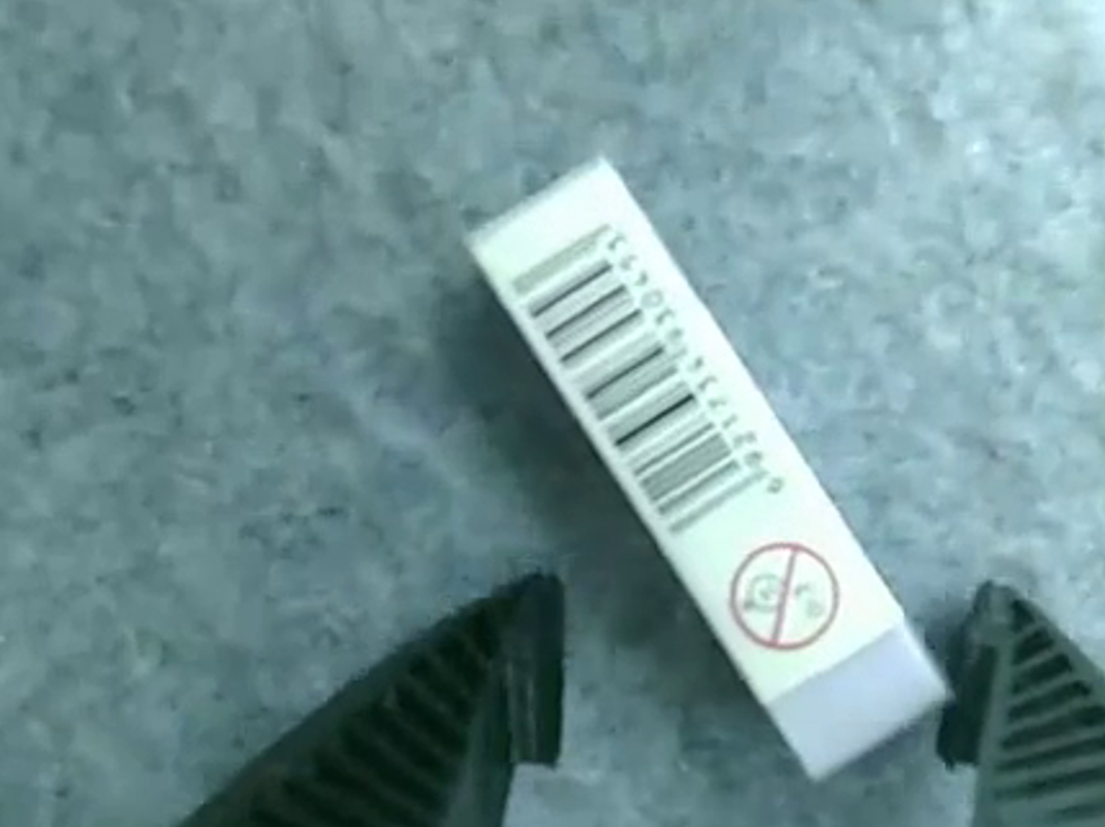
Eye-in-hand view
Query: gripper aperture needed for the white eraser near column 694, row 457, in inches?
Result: 0.6 inches
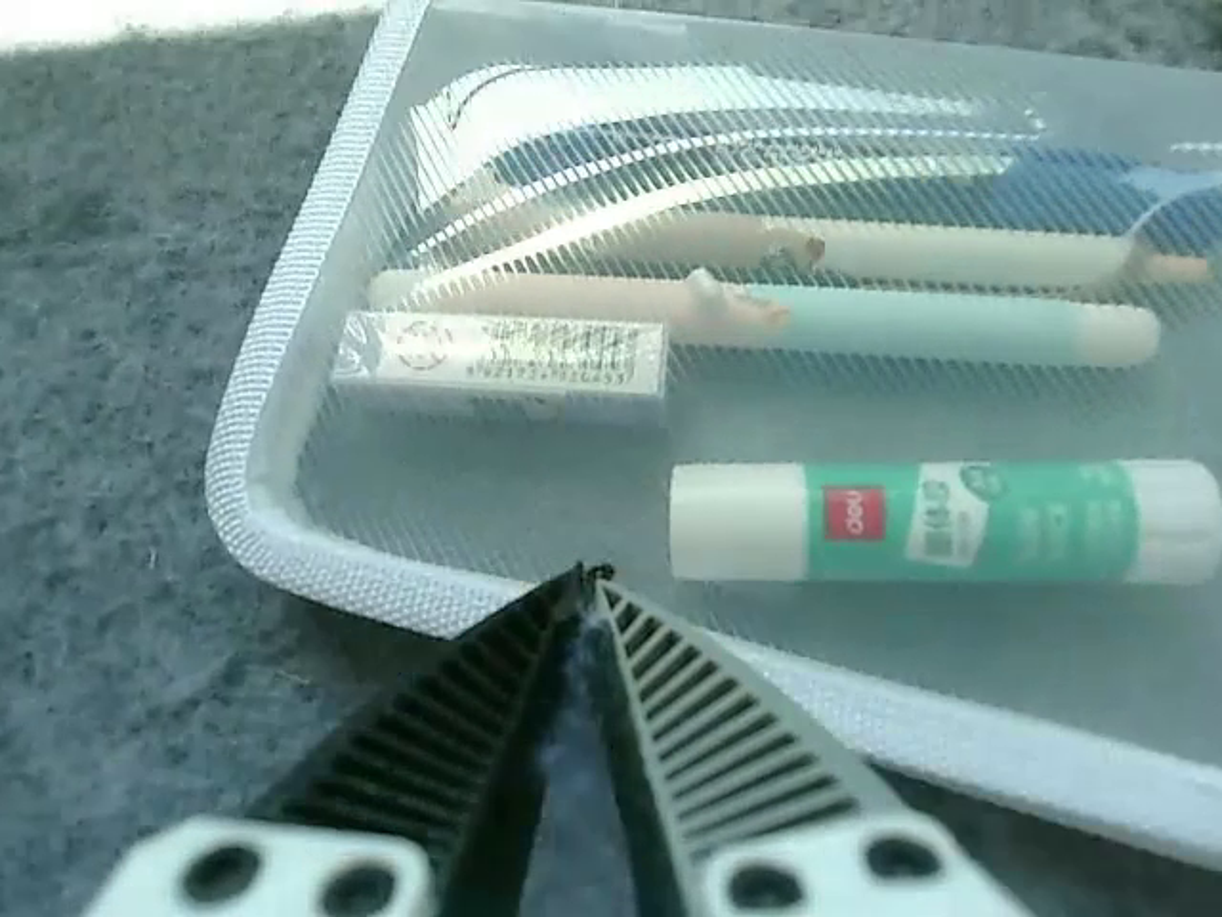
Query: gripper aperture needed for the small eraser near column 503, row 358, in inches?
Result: 0.8 inches
